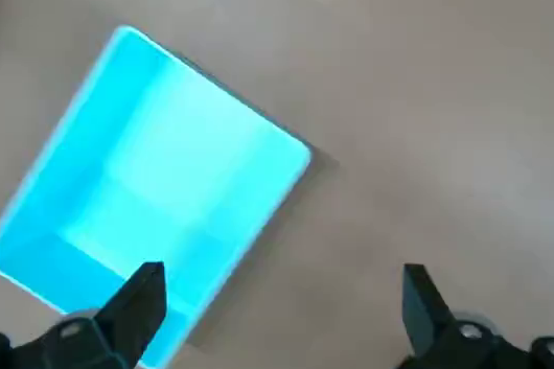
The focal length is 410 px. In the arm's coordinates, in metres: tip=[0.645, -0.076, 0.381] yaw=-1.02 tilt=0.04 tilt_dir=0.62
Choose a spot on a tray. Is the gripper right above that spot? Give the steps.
Tray: pixel (149, 194)
Going straight down, the gripper lands at: (307, 152)
Offset right in the picture ≈ -0.214 m
Offset up in the picture ≈ -0.058 m
Picture right, in the arm's axes = (cos(yaw), sin(yaw)) = (cos(-1.02), sin(-1.02)) = (0.523, -0.852)
Picture up, in the arm's axes = (-sin(yaw), cos(yaw)) = (0.852, 0.523)
Move = offset right × picture right + offset up × picture up = -0.214 × (0.523, -0.852) + (-0.058) × (0.852, 0.523) = (-0.161, 0.152) m
New position = tip + move = (0.645, -0.076) + (-0.161, 0.152) = (0.484, 0.076) m
Distance to move = √((-0.161)² + 0.152²) = 0.221 m
Lined up (within 0.02 m)? 0.221 ≥ 0.02, so no
